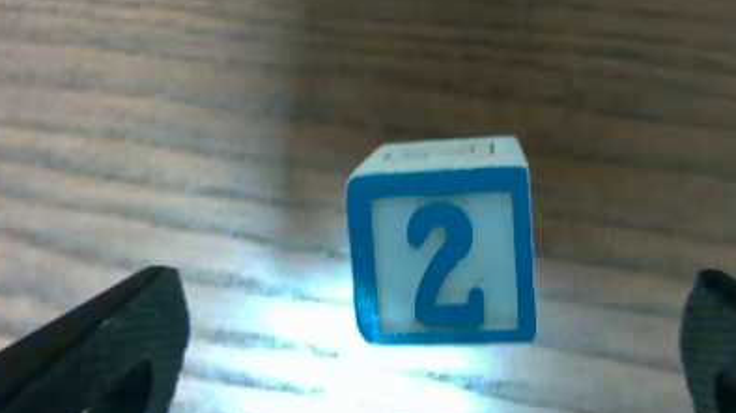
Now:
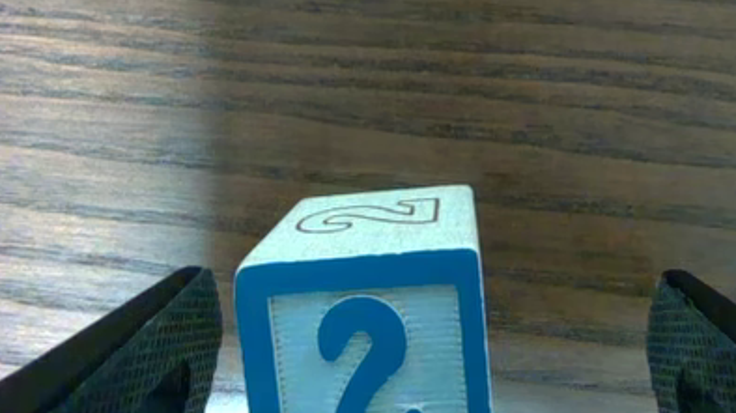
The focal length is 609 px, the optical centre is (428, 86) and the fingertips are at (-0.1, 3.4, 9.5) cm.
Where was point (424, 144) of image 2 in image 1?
[481, 105]
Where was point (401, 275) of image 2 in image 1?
[471, 186]
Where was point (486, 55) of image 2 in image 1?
[532, 35]
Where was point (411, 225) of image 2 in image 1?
[475, 155]
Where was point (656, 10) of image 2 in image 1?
[670, 1]
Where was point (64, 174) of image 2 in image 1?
[194, 123]
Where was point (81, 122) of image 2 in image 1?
[208, 82]
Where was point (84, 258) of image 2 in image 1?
[206, 190]
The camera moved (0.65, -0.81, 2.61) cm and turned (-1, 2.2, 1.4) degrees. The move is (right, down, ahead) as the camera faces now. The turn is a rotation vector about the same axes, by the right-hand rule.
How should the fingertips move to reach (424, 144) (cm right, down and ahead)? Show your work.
Match in image 1: (481, 105)
Lens distortion: small
Without the rotation = (481, 105) rotated by (1, -2.2, -1.4) degrees = (458, 93)
Shift in y = 93 - 144 = -51 px
Pixels from centre = 93 - 86 = 7 px
Depth = (focal length * move down - pixels from centre * move ahead) / shift = (609 * (-0.81) - 7 * 2.61) / (-51) = (-493.29 - 18.27) / (-51) = -511.56 / (-51) = 10.0 cm
Right of the camera = (x - centre x) * depth / focal length = (424 - 428) * 10.0 / 609 = -0.1 cm
Down from the camera = (y - centre y) * depth / focal length = (144 - 86) * 10.0 / 609 = 1.0 cm
Offset = (right, down, depth) - fingertips = (-0.1, 1.0, 10.0) - (-0.1, 3.4, 9.5) = (0.0, -2.4, 0.5) cm
Would closing now pinch that exact spot? no
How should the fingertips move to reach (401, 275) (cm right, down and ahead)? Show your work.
Match in image 1: (471, 186)
Lens distortion: small
Without the rotation = (471, 186) rotated by (1, -2.2, -1.4) degrees = (450, 174)
Shift in y = 174 - 275 = -101 px
Pixels from centre = 174 - 86 = 88 px
Depth = (focal length * move down - pixels from centre * move ahead) / shift = (609 * (-0.81) - 88 * 2.61) / (-101) = (-493.29 - 229.68) / (-101) = -722.97 / (-101) = 7.2 cm
Right of the camera = (x - centre x) * depth / focal length = (401 - 428) * 7.2 / 609 = -0.3 cm
Down from the camera = (y - centre y) * depth / focal length = (275 - 86) * 7.2 / 609 = 2.2 cm
Offset = (right, down, depth) - fingertips = (-0.3, 2.2, 7.2) - (-0.1, 3.4, 9.5) = (-0.2, -1.2, -2.3) cm
Would closing now pinch that exact spot? no
